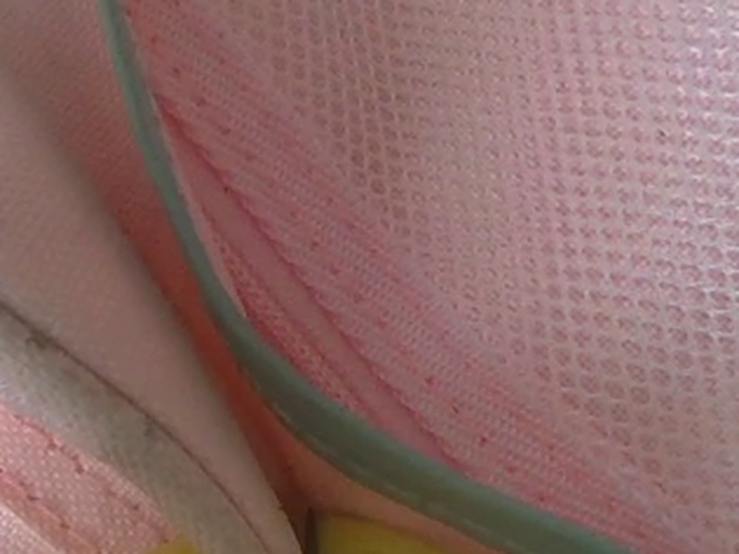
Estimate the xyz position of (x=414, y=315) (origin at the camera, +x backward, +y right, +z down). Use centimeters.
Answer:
(-9.6, 0.4, 0.4)

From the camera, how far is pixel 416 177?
0.316 feet

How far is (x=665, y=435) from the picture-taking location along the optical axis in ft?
0.307

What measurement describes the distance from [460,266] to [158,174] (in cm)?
3.2

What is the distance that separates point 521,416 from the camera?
9.5 centimetres

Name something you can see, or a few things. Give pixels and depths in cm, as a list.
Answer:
- backpack (580, 132): 9.3 cm

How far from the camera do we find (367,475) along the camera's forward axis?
0.300ft

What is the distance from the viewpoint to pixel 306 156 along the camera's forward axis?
96 millimetres

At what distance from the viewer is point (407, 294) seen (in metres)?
0.096

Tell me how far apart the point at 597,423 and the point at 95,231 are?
52mm

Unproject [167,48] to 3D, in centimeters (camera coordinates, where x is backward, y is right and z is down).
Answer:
(-9.3, -2.1, -2.3)

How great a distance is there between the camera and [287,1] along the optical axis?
0.313 ft

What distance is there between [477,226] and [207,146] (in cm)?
2.9

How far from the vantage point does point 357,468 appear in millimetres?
91

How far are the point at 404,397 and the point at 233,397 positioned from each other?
0.055 feet
